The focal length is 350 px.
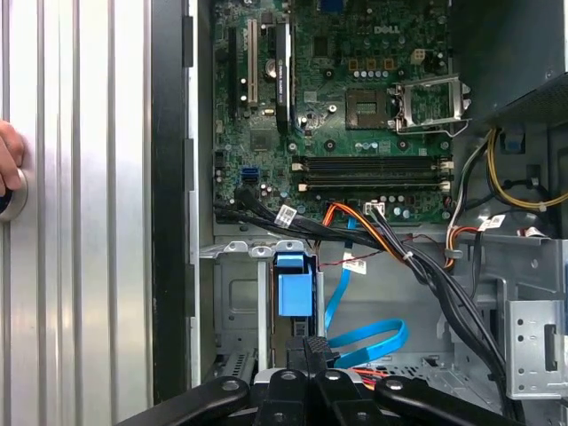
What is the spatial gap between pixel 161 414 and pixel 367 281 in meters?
0.314

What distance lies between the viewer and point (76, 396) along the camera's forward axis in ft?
1.260

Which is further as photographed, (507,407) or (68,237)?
(68,237)

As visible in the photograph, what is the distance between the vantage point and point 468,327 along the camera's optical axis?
0.839ft

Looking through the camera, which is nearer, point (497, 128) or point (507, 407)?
point (507, 407)

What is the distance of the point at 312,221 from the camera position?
0.294 m

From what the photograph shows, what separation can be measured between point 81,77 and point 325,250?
1.093ft

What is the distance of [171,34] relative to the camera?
0.684 ft

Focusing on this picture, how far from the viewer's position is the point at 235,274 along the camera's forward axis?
1.241 ft

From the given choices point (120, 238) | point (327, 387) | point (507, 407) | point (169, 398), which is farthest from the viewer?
point (120, 238)

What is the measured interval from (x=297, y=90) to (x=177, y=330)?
26.5 cm

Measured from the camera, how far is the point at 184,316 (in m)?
0.209

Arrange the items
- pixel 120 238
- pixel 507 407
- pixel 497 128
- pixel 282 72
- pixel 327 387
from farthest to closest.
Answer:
pixel 120 238
pixel 497 128
pixel 282 72
pixel 507 407
pixel 327 387

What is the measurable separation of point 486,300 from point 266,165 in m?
0.269

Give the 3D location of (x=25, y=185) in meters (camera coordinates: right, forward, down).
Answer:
(-0.282, 0.383, -0.035)

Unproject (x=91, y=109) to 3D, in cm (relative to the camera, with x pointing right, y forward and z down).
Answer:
(-21.2, 39.0, -12.0)

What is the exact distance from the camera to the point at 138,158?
1.271ft

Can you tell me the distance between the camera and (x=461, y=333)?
0.255 metres

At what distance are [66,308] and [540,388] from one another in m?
0.432

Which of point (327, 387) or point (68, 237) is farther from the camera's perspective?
point (68, 237)

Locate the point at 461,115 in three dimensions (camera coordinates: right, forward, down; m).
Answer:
(0.174, 0.337, -0.098)

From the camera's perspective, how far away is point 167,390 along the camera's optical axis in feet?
0.676

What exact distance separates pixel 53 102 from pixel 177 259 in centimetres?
30.9
